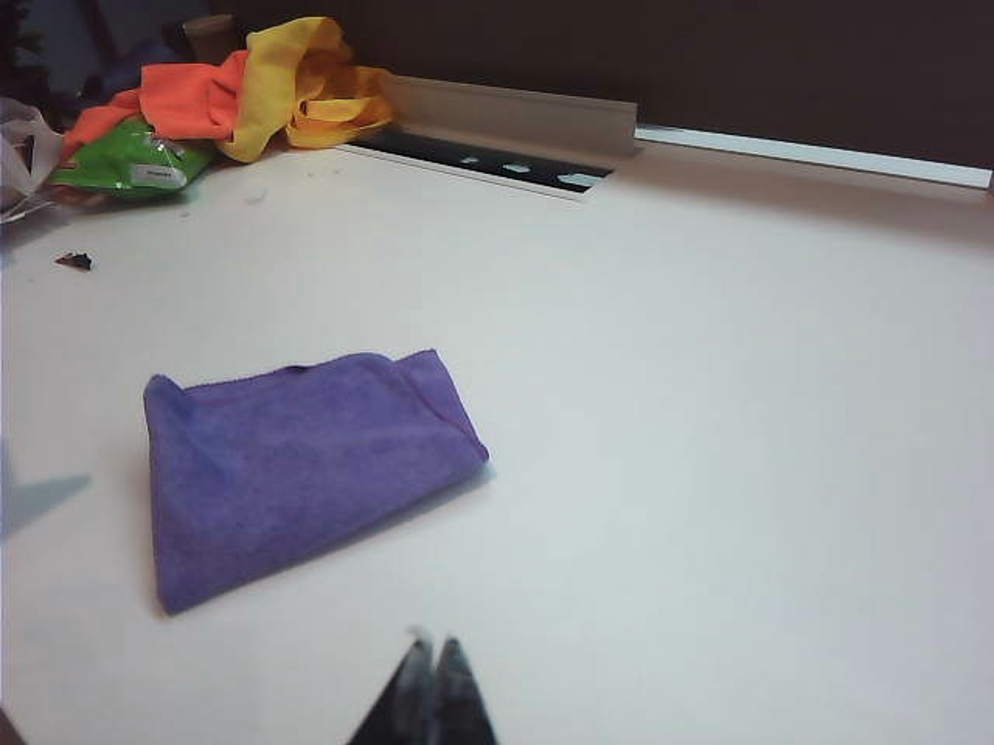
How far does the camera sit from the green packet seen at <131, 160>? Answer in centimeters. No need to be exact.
76 centimeters

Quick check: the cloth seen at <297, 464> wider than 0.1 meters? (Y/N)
Y

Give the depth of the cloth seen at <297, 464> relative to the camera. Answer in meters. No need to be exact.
0.39 meters

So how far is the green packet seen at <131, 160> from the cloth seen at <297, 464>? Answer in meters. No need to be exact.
0.54 meters

